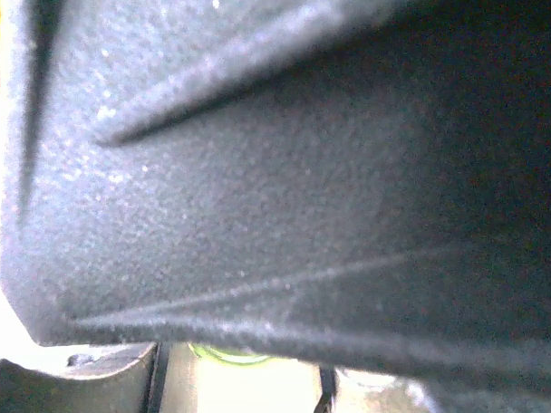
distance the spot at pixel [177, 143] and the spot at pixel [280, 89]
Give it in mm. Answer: 11
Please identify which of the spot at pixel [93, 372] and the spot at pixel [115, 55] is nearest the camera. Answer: spot at pixel [115, 55]
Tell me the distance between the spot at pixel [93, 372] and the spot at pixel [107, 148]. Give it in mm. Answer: 38
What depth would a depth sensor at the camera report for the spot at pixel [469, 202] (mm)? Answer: 36
